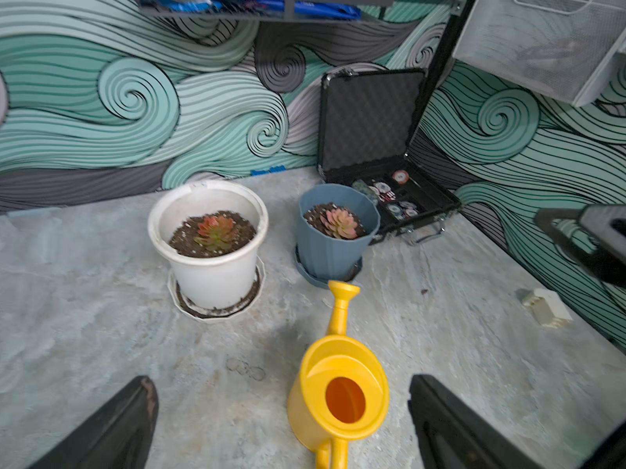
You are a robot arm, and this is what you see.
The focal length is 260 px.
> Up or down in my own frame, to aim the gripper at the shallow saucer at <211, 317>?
down
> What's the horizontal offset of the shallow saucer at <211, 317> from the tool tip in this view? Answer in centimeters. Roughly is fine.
left: 12
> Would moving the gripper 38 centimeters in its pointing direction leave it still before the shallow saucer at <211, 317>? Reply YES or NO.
NO
